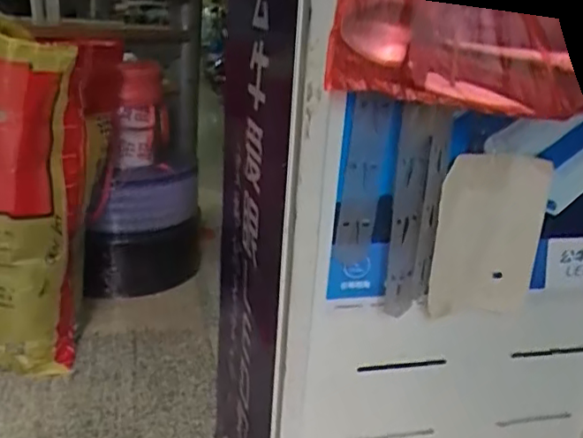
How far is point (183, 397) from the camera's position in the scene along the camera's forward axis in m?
1.384

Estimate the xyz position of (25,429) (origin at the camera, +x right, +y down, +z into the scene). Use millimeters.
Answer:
(-563, 446, 1284)

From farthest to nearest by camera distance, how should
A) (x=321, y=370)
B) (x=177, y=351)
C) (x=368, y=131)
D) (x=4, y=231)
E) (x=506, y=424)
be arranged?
(x=177, y=351)
(x=4, y=231)
(x=506, y=424)
(x=321, y=370)
(x=368, y=131)

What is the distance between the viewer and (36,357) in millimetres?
1480

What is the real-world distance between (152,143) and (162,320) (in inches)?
18.66

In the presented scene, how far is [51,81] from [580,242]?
989 mm

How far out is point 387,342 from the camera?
52.8cm

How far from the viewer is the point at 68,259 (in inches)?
56.13

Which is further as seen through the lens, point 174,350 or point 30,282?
point 174,350

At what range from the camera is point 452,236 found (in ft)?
1.615

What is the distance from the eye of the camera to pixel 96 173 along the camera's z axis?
1.546 metres

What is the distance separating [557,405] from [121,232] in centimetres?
135.4

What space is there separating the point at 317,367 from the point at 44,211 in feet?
3.503

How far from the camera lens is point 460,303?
52.7 centimetres

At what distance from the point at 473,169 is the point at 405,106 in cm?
9.2

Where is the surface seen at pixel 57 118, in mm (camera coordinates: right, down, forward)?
(-438, -188, 1137)

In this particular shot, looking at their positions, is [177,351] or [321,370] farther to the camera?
[177,351]

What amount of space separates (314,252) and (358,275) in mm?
50

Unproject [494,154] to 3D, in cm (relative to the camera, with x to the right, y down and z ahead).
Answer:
(16.1, -5.1, 48.1)

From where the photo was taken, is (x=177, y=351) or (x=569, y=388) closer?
(x=569, y=388)

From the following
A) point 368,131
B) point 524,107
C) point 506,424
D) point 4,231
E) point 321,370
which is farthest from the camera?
point 4,231

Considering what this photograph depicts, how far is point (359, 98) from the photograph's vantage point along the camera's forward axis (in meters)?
0.416

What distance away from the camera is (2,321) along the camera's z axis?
1455 millimetres
